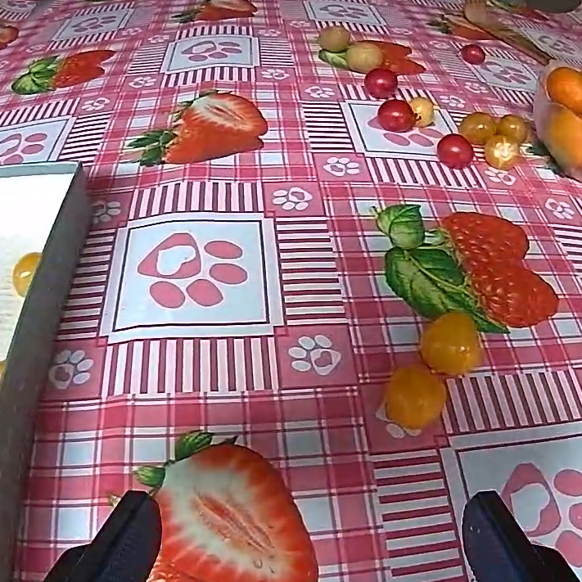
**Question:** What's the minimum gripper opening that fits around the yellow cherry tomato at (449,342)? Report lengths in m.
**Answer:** 0.023 meters

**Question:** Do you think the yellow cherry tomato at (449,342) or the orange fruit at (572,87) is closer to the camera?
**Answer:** the yellow cherry tomato

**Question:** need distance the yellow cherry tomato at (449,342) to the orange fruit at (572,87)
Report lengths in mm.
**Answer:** 233 millimeters

